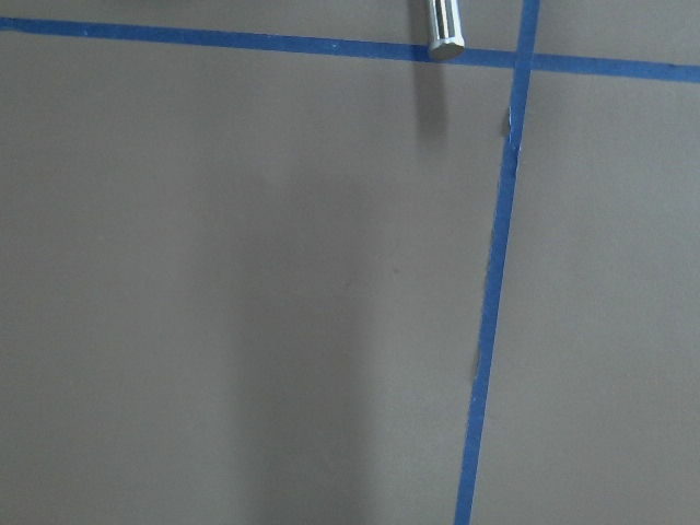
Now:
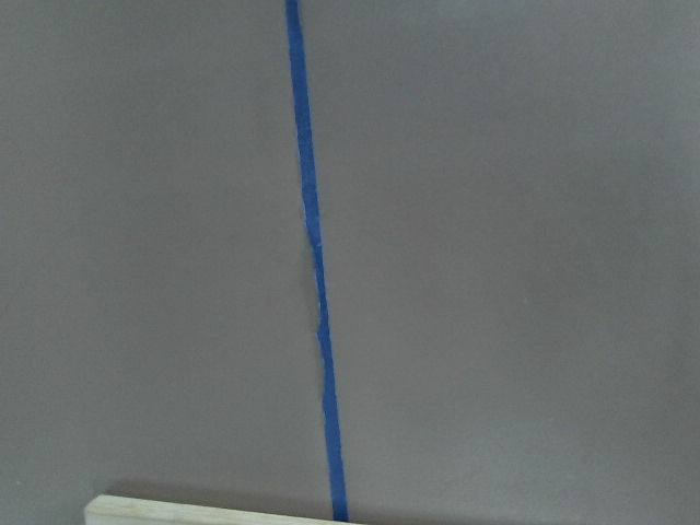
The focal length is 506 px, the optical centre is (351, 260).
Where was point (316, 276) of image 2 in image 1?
out of view
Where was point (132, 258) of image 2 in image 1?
out of view
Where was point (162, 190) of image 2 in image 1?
out of view
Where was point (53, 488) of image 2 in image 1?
out of view
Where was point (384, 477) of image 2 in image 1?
out of view
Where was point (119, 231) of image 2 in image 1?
out of view
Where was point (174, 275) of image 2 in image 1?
out of view
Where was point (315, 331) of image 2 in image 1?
out of view
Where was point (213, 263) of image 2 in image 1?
out of view
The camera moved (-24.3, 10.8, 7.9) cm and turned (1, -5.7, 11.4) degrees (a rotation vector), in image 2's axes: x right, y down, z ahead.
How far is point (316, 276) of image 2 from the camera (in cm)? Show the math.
In image 1: out of view, so can't triangulate
Depth by eye ~ 31.2 cm
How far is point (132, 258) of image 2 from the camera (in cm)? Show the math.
In image 1: out of view, so can't triangulate
Depth by eye ~ 33.5 cm
